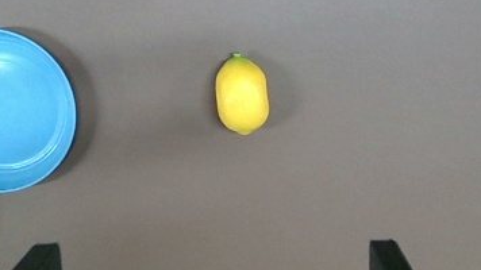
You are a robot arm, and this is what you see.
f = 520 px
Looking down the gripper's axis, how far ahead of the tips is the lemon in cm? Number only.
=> 41.6
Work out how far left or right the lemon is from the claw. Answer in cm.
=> 0.3 to the right
